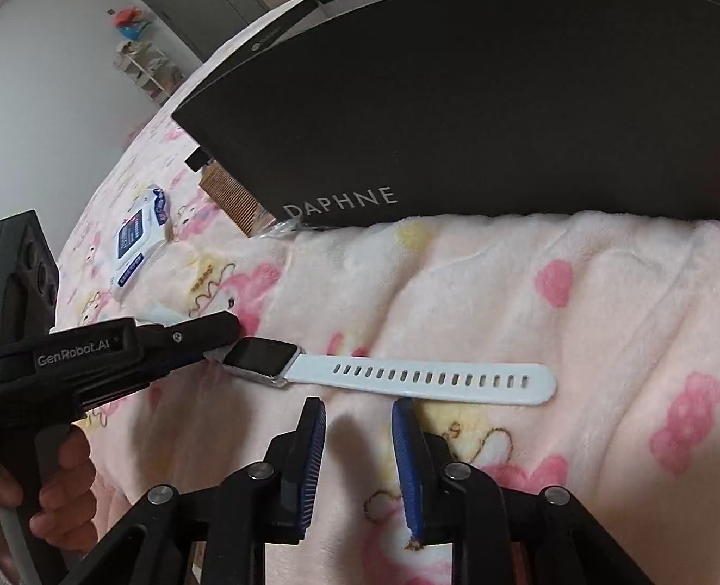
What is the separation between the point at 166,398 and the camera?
191 millimetres

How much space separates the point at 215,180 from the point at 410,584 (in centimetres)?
30.7

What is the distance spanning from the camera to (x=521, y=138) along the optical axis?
0.111 meters

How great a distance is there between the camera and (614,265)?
0.103m

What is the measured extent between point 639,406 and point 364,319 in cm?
11.4

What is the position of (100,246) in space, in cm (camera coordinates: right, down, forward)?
(-42.7, -8.7, 42.8)

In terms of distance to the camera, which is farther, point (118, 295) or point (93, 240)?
point (93, 240)

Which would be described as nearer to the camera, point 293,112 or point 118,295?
point 293,112

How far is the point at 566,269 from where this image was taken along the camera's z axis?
0.112m

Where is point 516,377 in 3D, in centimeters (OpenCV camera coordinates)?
(5.2, 2.7, 9.9)

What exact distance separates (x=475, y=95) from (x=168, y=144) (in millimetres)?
591

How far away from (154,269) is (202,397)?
0.536 feet

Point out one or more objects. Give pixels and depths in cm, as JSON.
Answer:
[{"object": "white smartwatch", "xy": [390, 373], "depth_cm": 12.5}, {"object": "dark DAPHNE box", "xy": [498, 100], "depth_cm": 10.0}]

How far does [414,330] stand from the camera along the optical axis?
0.431 ft

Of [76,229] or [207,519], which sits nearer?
[207,519]

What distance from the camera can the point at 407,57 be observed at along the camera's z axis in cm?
9.5

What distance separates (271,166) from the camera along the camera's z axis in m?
0.163

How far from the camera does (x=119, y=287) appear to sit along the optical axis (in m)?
0.289
